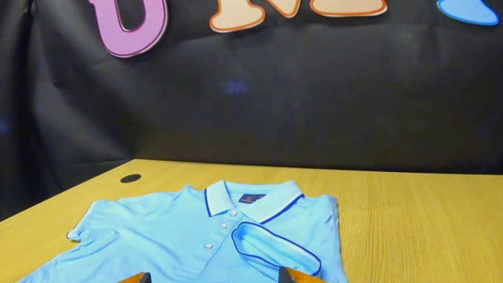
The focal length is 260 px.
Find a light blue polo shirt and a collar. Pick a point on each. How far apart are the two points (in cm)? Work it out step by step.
Light blue polo shirt: pixel (218, 265), depth: about 28.1 cm
Collar: pixel (282, 193), depth: about 42.2 cm
Gap in the image plane: about 13.6 cm
Depth gap = 42.2 - 28.1 = 14.1 cm
Total distance = sqrt(gap in the image plane^2 + depth gap^2) = sqrt(13.6^2 + 14.1^2) = 19.6 cm
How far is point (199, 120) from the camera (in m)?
0.601
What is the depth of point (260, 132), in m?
0.551
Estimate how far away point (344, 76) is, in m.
0.413
